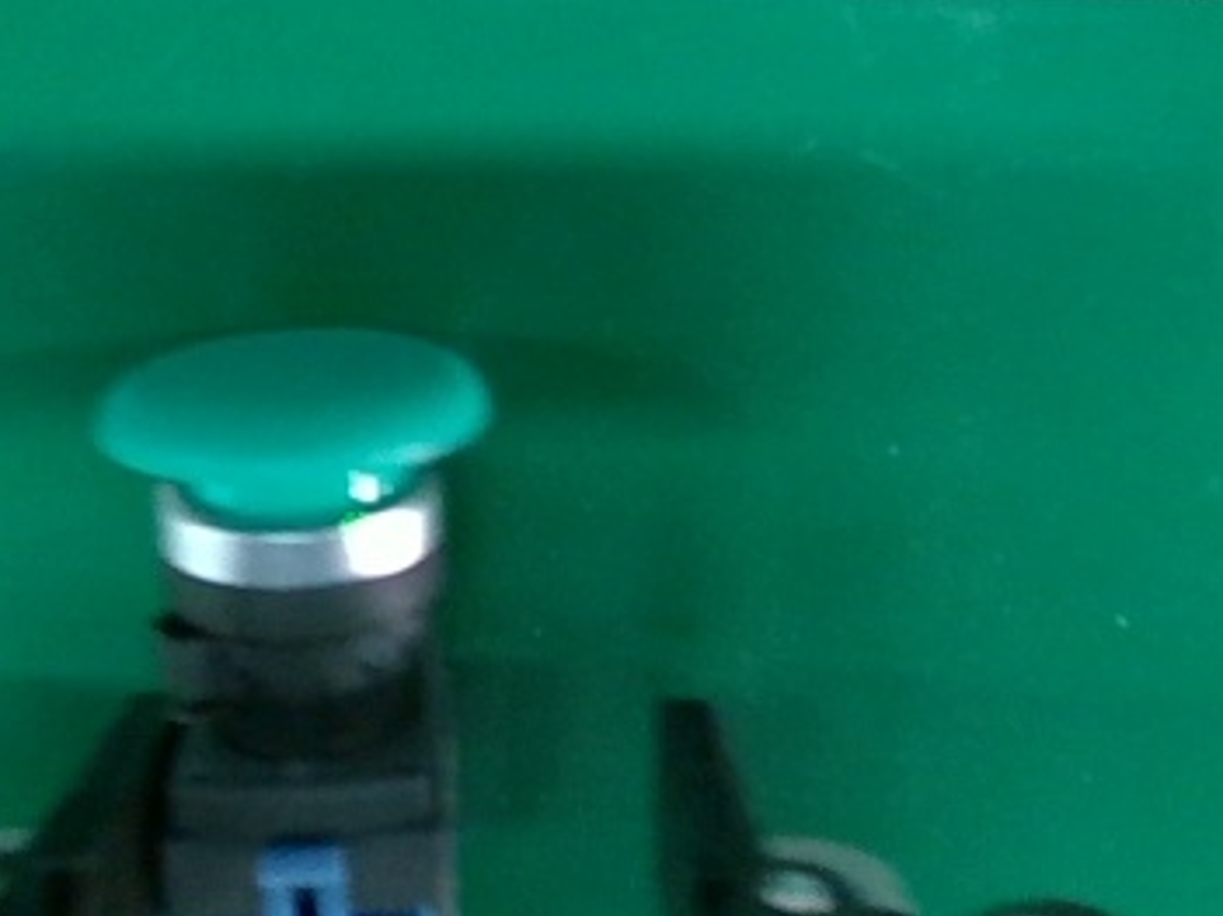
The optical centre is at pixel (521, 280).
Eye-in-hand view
camera frame is x right, y down, z forward. where is the green-capped button, in centimetres?
(-2.3, 1.4, 12.9)

